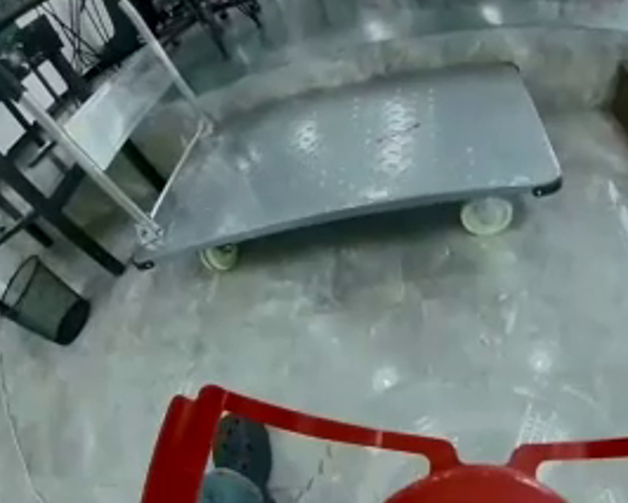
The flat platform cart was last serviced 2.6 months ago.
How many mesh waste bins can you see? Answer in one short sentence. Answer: I can see one mesh waste bin.
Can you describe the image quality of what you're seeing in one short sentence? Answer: The picture is rather soft and low in detail, with light reflecting off the floor.
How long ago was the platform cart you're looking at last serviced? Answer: 2.6 months ago
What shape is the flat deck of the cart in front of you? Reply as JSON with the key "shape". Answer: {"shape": "rectangle"}
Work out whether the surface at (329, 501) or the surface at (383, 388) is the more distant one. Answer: surface at (383, 388)
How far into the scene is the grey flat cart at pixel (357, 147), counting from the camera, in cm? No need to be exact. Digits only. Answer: 94
